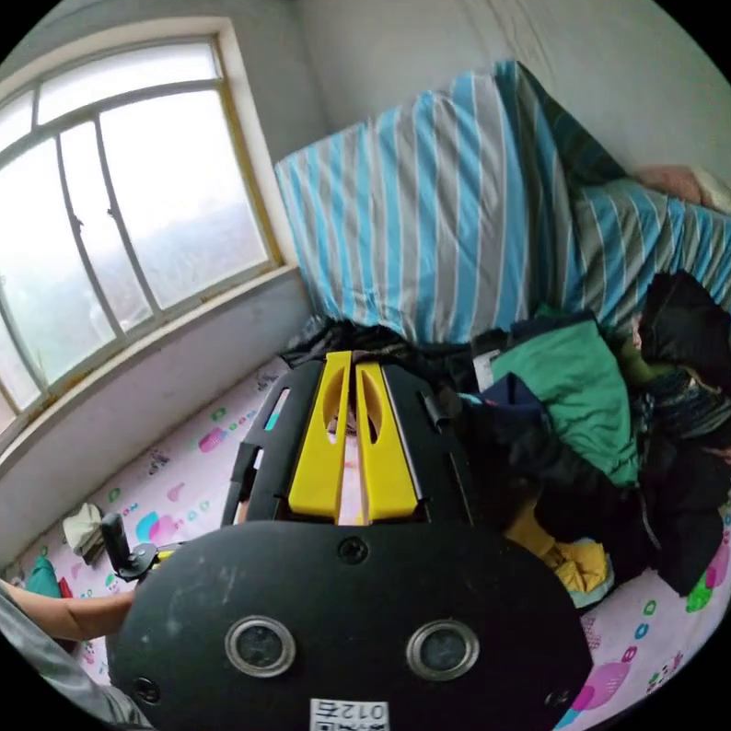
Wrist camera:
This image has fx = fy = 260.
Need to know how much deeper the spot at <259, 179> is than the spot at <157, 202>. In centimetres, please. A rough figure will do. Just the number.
36
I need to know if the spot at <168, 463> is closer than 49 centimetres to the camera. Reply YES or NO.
NO
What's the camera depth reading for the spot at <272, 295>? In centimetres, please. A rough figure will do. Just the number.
145
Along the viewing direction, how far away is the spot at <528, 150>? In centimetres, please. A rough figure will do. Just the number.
50
